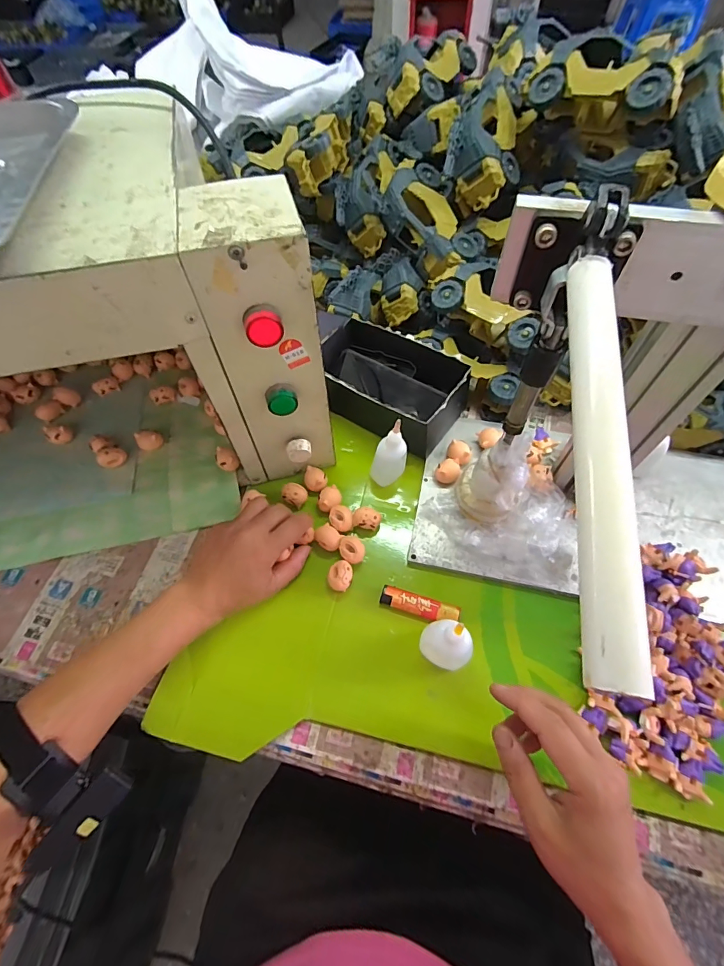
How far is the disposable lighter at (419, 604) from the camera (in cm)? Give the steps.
Opposite edges: (381, 594), (458, 620)
Real size ≈ 8.3 cm
Size in pixels = √((458 - 381)² + (620 - 594)²) = 81 px
Focal length ≈ 420 px
Distance from the camera = focal length × real size / size in pixels = 420 × 8.3 / 81 = 43.0 cm
